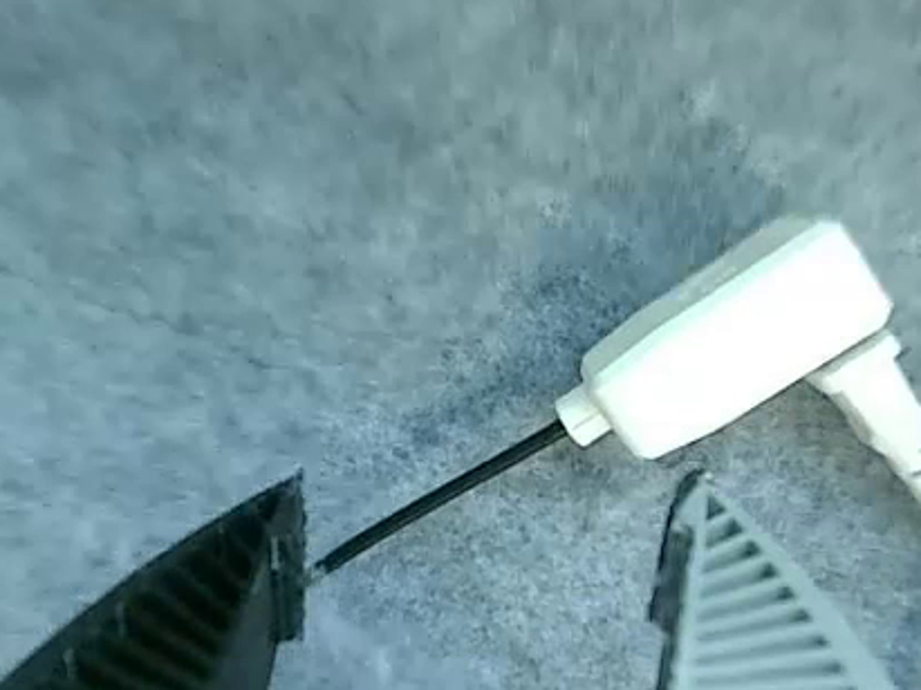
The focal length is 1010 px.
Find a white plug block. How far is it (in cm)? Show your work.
Location: (792, 294)
Endpoints: (572, 434), (859, 255)
Apparent size = √((859 − 572)² + (434 − 255)²) = 338 px
Physical size ≈ 5.7 cm
Distance = focal length × physical size ÷ apparent size = 1010 × 5.7 ÷ 338 = 17.0 cm
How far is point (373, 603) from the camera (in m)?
0.220
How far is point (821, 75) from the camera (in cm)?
20.1
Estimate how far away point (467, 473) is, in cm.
20.4
